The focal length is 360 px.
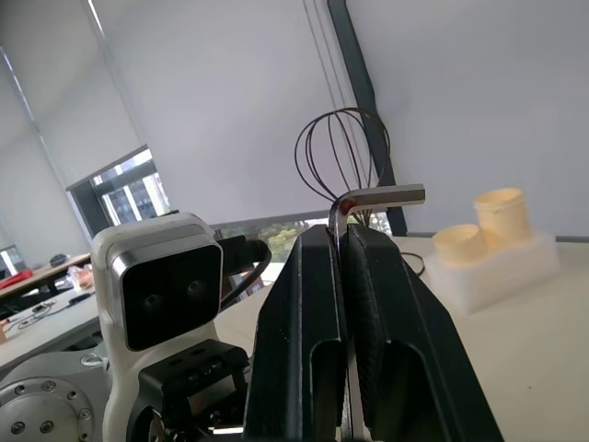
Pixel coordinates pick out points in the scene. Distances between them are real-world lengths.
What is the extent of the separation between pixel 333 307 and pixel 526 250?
0.488m

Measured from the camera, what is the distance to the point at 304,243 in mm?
82

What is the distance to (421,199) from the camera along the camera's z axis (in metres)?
0.103

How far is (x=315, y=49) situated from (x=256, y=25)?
17.6cm

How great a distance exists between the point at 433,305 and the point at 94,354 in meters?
0.224

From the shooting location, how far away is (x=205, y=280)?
6.36 inches

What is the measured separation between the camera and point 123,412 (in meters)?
0.163

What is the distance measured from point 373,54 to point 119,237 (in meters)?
0.758

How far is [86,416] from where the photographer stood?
203 mm

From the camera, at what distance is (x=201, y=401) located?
14.3cm

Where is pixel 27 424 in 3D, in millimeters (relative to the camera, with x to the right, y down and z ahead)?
(-138, 107, 190)

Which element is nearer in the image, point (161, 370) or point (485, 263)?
point (161, 370)

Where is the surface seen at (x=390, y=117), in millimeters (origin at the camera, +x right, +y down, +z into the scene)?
(216, -223, 777)

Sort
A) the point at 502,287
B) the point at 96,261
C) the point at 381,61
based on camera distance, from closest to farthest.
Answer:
the point at 96,261, the point at 502,287, the point at 381,61

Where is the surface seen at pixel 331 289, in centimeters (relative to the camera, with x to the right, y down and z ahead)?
(0.8, 1.3, 6.8)

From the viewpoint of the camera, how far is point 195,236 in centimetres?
15.8

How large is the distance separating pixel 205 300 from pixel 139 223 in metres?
0.045

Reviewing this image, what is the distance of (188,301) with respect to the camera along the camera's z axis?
159 mm

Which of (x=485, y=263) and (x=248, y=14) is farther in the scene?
(x=248, y=14)

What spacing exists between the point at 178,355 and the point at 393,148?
2.390 feet

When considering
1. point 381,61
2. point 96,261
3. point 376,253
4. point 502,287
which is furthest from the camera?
point 381,61

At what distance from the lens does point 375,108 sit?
783mm

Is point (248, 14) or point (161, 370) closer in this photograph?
point (161, 370)
